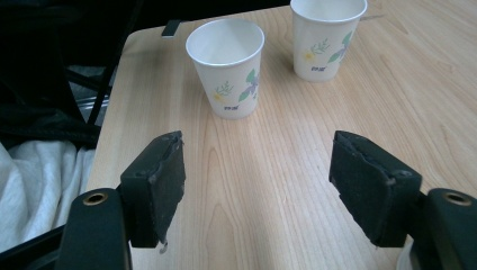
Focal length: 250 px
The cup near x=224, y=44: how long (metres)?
Roughly 0.093 metres at its longest.

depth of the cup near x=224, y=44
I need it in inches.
The depth is 9.7 inches.

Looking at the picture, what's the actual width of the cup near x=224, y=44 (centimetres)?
5.8 centimetres or so.

